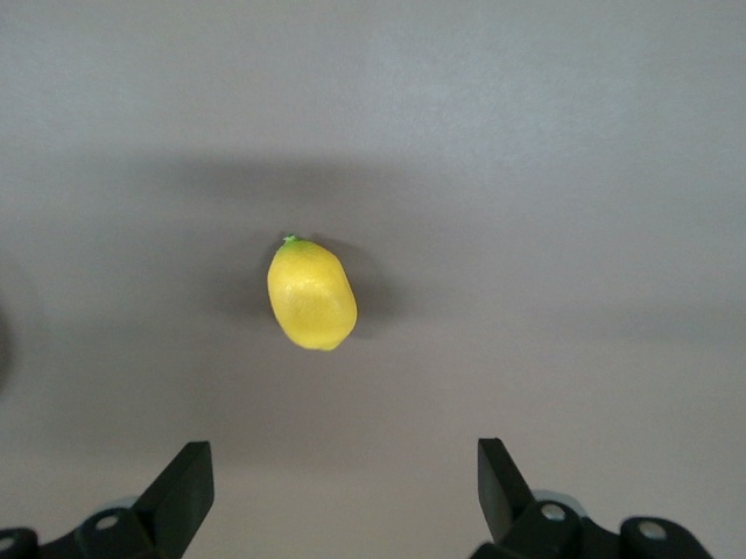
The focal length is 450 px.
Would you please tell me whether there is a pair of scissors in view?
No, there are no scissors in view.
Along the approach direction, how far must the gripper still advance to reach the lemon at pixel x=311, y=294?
About 6.6 in.
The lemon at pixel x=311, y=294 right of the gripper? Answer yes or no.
No.
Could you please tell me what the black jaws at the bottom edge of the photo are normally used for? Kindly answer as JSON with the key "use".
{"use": "gripping and picking up objects"}
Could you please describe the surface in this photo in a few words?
A plain, smooth grey surface
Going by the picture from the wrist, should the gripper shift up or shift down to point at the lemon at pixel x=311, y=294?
Up.
